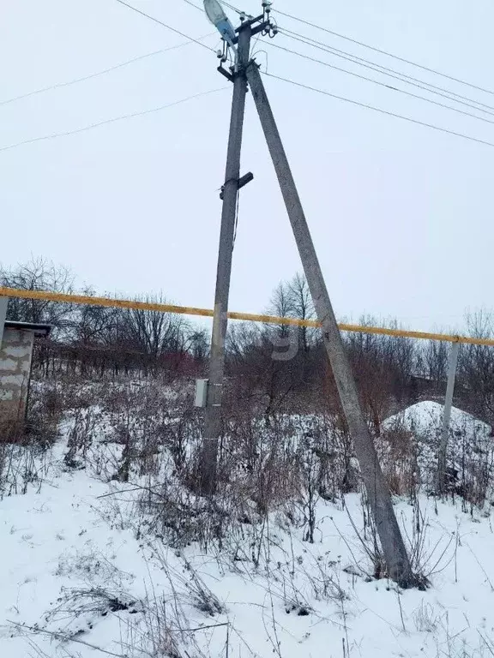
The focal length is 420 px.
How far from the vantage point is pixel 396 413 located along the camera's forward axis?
23.6ft

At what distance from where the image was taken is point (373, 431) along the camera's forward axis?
20.4ft

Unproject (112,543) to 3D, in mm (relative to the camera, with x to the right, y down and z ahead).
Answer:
(-1062, 1700, 3342)

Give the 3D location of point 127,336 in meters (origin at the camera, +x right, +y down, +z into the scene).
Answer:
(-6.04, 0.37, 21.33)

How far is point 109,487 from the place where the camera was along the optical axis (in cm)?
454

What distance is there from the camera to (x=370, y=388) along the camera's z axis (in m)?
6.20

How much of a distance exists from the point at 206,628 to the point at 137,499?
192 centimetres

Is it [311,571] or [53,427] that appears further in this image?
[53,427]

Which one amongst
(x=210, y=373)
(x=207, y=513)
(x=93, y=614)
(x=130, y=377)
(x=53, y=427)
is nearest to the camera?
(x=93, y=614)

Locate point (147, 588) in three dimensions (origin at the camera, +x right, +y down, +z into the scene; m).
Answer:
(-0.65, 1.70, 2.76)

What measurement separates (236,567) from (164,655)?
1.00 m

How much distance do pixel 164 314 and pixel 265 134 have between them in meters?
26.9

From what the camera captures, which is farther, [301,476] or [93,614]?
[301,476]

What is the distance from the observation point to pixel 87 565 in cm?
299

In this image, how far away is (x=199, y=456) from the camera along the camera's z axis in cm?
482

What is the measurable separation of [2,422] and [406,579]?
5.34 metres

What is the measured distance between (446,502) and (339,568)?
7.66 ft

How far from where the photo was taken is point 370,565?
3.20 m

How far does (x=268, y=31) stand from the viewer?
15.0ft

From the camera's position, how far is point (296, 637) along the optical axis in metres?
2.32

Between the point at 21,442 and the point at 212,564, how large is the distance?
12.1ft

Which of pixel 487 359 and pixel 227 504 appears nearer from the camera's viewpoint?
pixel 227 504

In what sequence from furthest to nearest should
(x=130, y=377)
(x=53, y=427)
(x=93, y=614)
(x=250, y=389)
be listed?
1. (x=130, y=377)
2. (x=250, y=389)
3. (x=53, y=427)
4. (x=93, y=614)
